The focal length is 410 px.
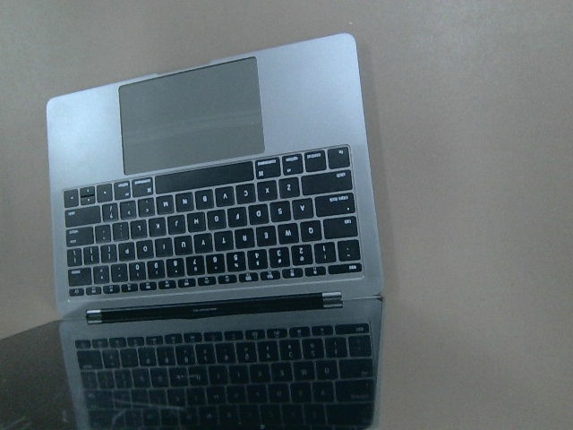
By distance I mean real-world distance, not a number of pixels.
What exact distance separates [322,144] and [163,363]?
0.203m

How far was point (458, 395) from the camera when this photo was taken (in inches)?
12.27

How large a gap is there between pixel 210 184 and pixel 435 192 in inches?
7.35

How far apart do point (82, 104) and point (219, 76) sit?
0.470 feet

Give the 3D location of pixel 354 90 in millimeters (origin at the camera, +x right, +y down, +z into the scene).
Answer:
(54, -100, 337)

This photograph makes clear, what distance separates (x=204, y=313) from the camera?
14.08 inches

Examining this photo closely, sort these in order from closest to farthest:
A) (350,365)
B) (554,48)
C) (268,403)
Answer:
(268,403), (350,365), (554,48)

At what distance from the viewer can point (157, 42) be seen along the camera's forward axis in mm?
391

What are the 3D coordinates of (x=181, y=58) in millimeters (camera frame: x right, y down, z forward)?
(-99, -144, 384)

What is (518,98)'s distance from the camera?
1.023 ft

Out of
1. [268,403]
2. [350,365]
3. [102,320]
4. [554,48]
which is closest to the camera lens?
[268,403]

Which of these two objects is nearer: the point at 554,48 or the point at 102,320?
the point at 554,48

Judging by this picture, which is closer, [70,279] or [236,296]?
[236,296]

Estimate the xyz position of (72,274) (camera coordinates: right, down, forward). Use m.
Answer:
(-0.203, 0.058, 0.392)

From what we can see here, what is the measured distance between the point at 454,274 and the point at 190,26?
0.317 meters

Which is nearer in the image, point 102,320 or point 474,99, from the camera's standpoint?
point 474,99

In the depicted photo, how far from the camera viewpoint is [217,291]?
0.355 meters

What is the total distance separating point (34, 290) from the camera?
412 mm

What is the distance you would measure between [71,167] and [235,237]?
18.3 cm

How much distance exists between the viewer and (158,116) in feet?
1.243

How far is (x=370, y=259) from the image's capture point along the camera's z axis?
32.6 centimetres

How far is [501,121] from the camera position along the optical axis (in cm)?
31.4

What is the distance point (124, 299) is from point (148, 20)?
0.264m
